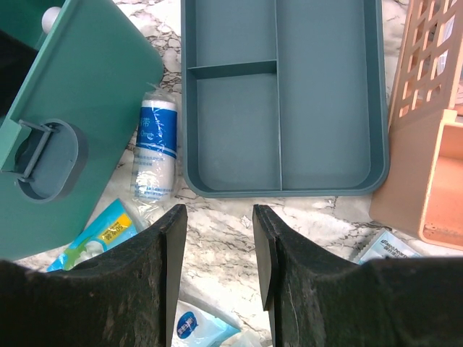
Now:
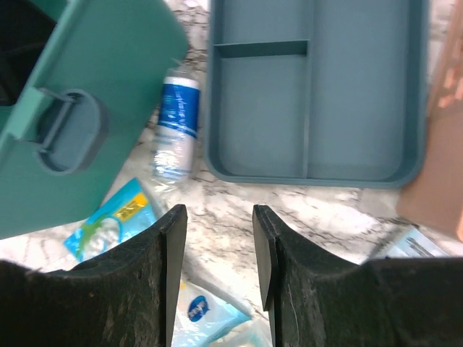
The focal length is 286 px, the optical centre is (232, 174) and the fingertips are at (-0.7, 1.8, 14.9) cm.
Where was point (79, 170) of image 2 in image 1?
[60, 196]
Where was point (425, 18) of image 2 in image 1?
[380, 32]
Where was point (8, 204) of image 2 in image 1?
out of view
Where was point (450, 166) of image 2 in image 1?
[410, 172]
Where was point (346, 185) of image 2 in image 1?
[321, 194]
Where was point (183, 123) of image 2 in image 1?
[162, 144]
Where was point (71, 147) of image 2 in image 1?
[52, 174]
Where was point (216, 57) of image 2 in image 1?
[191, 79]
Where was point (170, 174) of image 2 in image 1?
[152, 193]
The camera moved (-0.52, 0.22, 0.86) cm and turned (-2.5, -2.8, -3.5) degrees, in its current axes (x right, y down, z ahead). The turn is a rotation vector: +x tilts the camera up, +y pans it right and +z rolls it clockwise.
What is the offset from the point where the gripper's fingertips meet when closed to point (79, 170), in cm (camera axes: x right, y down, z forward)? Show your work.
In image 1: (60, 196)
Lens distortion: small
Without the rotation = (60, 196) rotated by (2.5, 2.8, 3.5) degrees = (78, 173)
Parallax in y = 173 − 170 = 3 px, too small to triangulate
Estimated depth ≈ 15.5 cm
Right of the camera = (x − centre x) × depth ÷ focal length = (79 − 232) × 15.5 ÷ 286 = -8.3 cm
Down from the camera = (y − centre y) × depth ÷ focal length = (170 − 174) × 15.5 ÷ 286 = -0.2 cm
From the fingertips = (right, down, depth) − fingertips = (-8.3, -0.2, 15.5) − (-0.7, 1.8, 14.9) = (-7.6, -2.0, 0.6) cm
Between the fingers? no
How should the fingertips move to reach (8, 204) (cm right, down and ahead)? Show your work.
In image 1: out of view, so can't triangulate
Estimated depth ≈ 17.3 cm
Right of the camera ≈ -13.8 cm
Down from the camera ≈ 1.8 cm
From the fingertips = (right, down, depth) − fingertips = (-13.8, 1.8, 17.3) − (-0.7, 1.8, 14.9) = (-13.1, 0.0, 2.4) cm
Between the fingers? no
